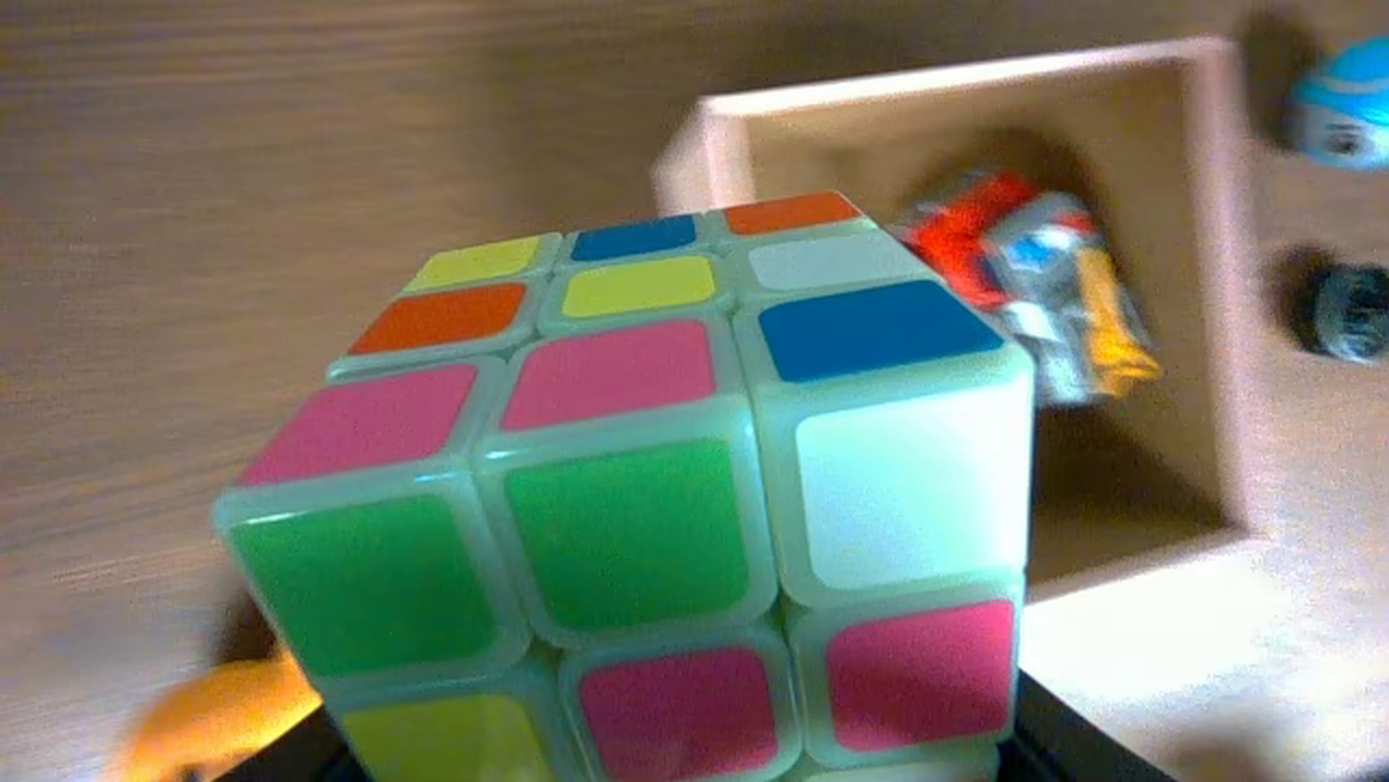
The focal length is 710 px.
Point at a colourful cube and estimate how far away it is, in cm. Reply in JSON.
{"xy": [678, 702], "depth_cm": 6.2}
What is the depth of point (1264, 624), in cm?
40.2
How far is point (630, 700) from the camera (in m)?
0.062
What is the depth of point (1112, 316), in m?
0.272
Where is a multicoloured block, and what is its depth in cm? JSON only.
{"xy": [725, 435], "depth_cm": 5.1}
